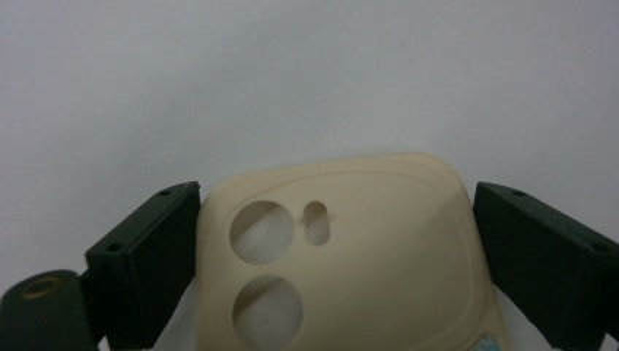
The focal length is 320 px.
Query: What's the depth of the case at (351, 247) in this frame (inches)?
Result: ~3.2 inches
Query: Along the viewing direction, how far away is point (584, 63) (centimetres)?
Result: ~12.8 centimetres
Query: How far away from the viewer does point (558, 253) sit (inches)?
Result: ~2.4 inches
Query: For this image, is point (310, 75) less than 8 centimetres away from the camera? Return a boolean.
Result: False
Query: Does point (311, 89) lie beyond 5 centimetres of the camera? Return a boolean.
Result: True
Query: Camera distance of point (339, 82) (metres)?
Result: ~0.125 metres
